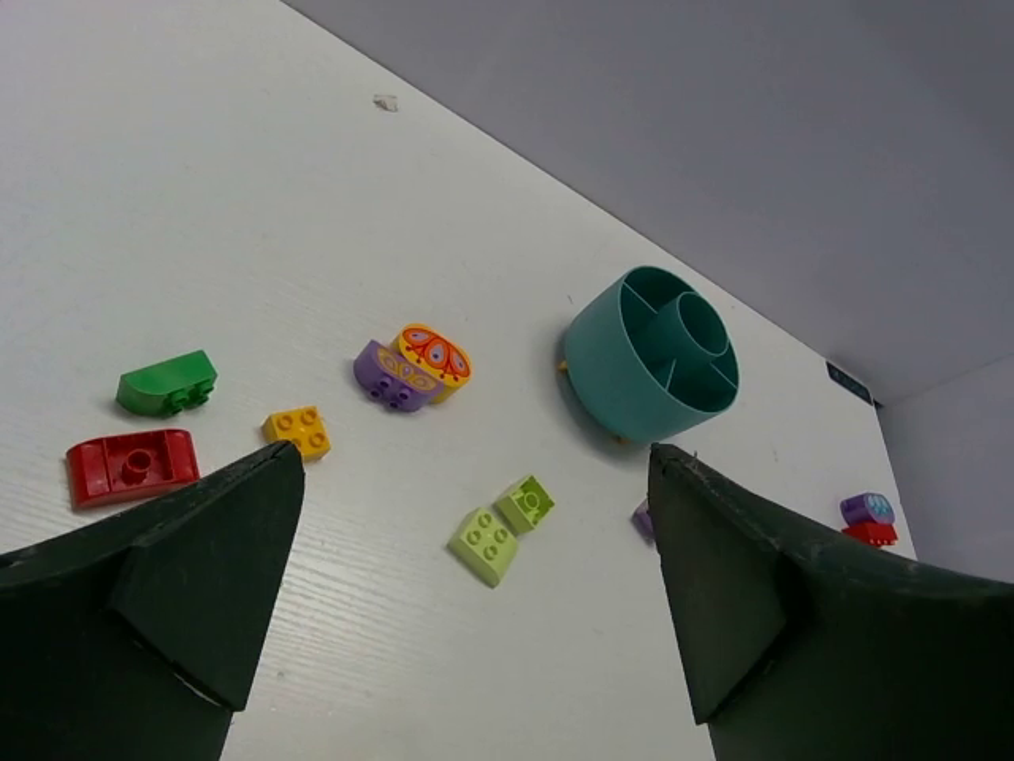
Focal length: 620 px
<question>If the small green brick at pixel (484, 546) is tapped gently on its right side as the camera sees it, so it shifts a bit, are the dark green lego at pixel (178, 384) and the small green brick at pixel (484, 546) further apart or closer together afterwards?</question>
<answer>Closer together</answer>
<question>Sweeping sideways from the photo's centre, which direction gets you to the yellow brick at pixel (301, 427) before you hit the edge, right or left?</question>
<answer>Left</answer>
<question>If you swept your gaze across the photo from one side edge to the other, which edge, right or left, should you start from to reach the dark green lego at pixel (178, 384) as early as possible?</question>
<answer>Left</answer>
<question>If the photo is rotated 90 degrees clockwise, which ends up farther left: the dark green lego at pixel (178, 384) or the small green brick at pixel (484, 546)?</question>
<answer>The small green brick</answer>
<question>Exchanging the yellow brick at pixel (301, 427) with the small green brick at pixel (484, 546), does the yellow brick at pixel (301, 427) travel toward the image's right or left side?</question>
<answer>Right</answer>
<question>If the image is revealed gradually from the bottom up, which of the dark green lego at pixel (178, 384) or the small green brick at pixel (484, 546) appears first?</question>
<answer>The small green brick</answer>
